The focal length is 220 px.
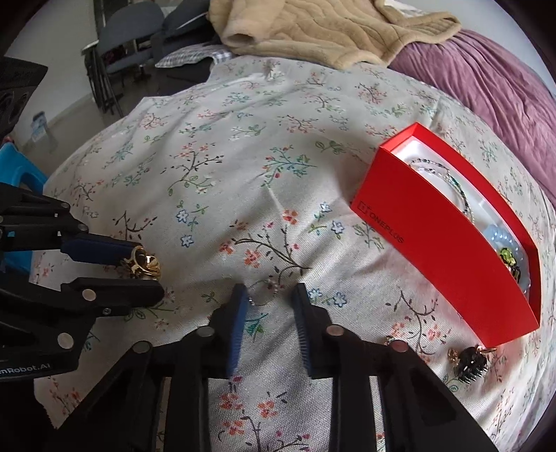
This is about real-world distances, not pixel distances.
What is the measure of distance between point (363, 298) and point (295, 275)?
4.2 centimetres

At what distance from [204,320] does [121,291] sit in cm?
4.5

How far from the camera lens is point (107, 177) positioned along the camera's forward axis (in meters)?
0.17

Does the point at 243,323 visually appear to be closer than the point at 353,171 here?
Yes

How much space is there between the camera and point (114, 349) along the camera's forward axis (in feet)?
0.25

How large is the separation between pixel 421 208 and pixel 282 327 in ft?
0.33

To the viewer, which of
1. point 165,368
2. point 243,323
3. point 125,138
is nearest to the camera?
point 165,368

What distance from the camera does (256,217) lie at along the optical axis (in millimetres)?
135

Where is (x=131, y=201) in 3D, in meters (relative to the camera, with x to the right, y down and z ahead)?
(-0.116, -0.021, 0.144)

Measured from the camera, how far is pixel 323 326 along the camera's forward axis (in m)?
0.08

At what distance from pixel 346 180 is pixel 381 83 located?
0.28 metres

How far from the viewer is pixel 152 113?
0.27 metres

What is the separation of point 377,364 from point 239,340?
0.06 m

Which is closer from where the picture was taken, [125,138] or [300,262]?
[300,262]

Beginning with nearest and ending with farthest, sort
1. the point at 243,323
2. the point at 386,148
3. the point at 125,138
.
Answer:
the point at 243,323 < the point at 386,148 < the point at 125,138

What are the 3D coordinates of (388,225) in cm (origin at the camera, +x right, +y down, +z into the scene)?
(7.3, -0.1, 13.0)

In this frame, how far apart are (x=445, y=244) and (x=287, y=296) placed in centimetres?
9.9

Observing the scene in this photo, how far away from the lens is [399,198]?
113 millimetres

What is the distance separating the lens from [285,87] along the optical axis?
32.5cm

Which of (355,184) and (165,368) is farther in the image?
(355,184)

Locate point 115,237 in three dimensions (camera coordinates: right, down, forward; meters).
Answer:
(-0.117, 0.007, 0.123)

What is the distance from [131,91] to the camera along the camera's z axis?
1479 millimetres

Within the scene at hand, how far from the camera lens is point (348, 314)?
10.7 centimetres
